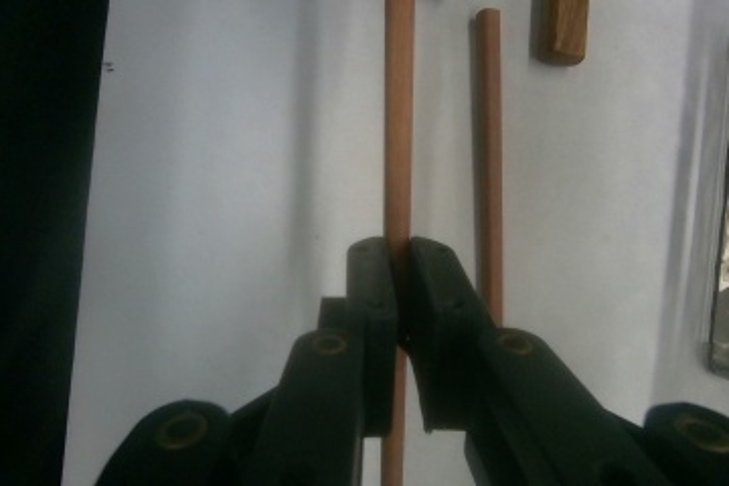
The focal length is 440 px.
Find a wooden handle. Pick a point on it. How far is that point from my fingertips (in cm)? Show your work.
Where the fingertips would meet: at (392, 268), depth: about 11.2 cm
Wooden handle: at (565, 25), depth: about 15.8 cm
Forward = object depth - fingertip depth = 15.8 - 11.2 = 4.6 cm
Right of the fingertips: about 6.6 cm
Down from the fingertips: about -8.5 cm
Distance = sqrt(forward^2 + right^2 + down^2) = sqrt(4.6^2 + 6.6^2 + (-8.5)^2) = 11.7 cm
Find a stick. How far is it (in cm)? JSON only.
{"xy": [397, 160], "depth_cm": 9.1}
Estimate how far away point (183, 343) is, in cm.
14.1
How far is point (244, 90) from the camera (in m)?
0.14
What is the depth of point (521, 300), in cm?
16.8
